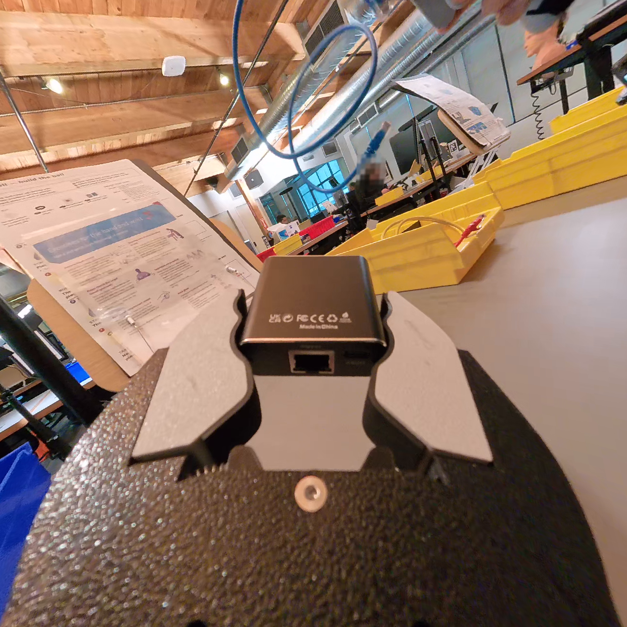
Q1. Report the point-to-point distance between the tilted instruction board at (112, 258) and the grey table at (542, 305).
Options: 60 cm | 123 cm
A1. 60 cm

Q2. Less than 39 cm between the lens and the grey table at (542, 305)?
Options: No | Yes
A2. Yes

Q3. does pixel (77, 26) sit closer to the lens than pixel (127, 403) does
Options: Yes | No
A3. No

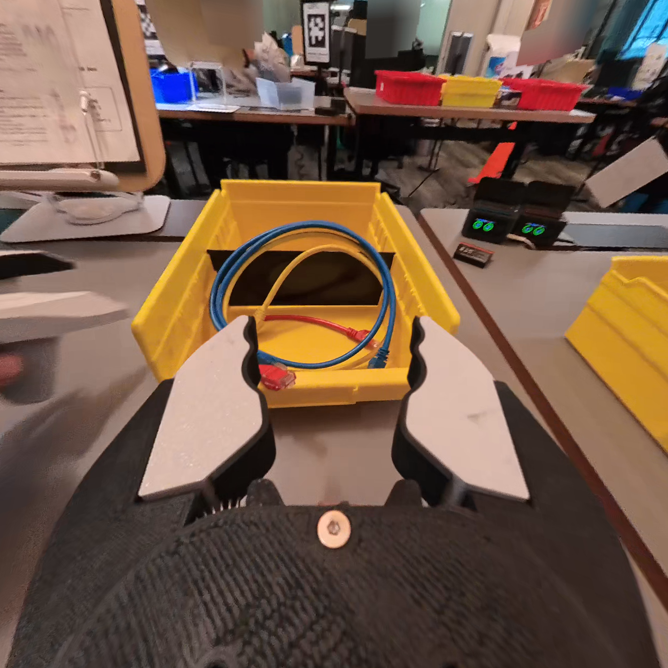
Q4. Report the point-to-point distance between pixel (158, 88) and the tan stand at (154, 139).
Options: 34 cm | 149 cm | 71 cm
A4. 149 cm

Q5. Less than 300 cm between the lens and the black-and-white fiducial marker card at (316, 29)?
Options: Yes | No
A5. Yes

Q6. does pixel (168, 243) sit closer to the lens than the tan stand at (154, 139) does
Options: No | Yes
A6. No

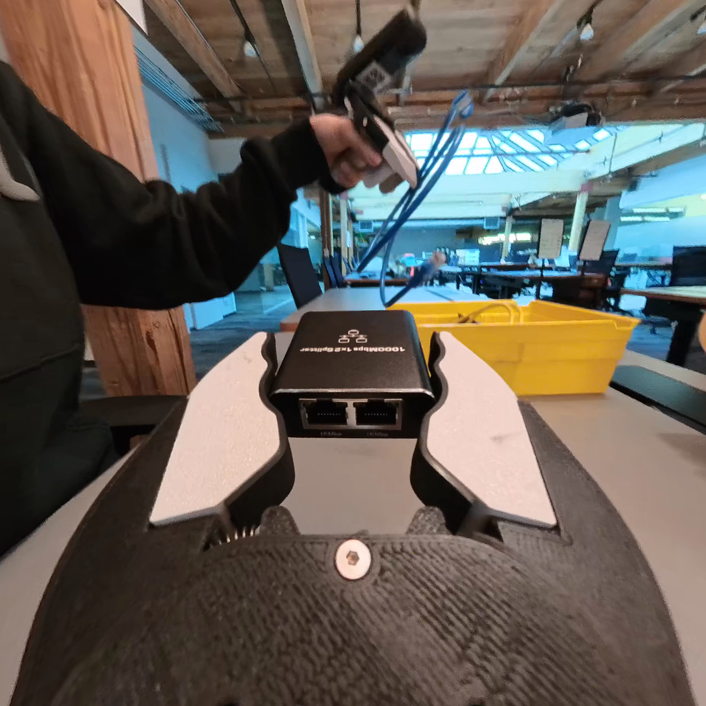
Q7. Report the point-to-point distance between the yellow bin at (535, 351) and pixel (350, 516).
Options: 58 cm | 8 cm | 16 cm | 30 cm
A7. 30 cm

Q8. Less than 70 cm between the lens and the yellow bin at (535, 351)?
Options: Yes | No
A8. Yes

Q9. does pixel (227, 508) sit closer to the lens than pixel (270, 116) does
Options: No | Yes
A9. Yes

